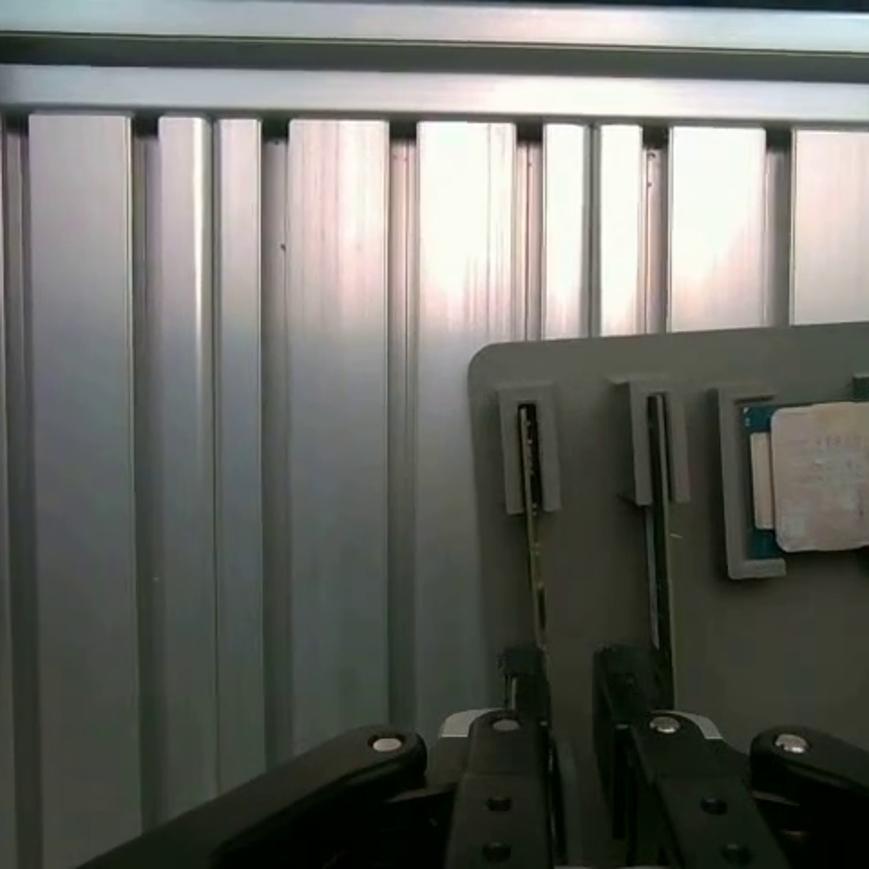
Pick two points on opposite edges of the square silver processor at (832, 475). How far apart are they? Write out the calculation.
Real size: about 4.3 cm
Endpoints: (829, 404), (836, 549)
Size in pixels = sqrt((836 - 829)^2 + (549 - 404)^2) = 145 px
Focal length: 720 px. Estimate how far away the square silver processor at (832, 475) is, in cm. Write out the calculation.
Depth = focal length * real size / size in pixels = 720 * 4.3 / 145 = 21.4 cm
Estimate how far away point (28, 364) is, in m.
0.222
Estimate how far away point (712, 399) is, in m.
0.216
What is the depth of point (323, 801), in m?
0.086
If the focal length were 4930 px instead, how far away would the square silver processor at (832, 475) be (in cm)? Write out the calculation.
Depth = focal length * real size / size in pixels = 4930 * 4.3 / 145 = 146.2 cm
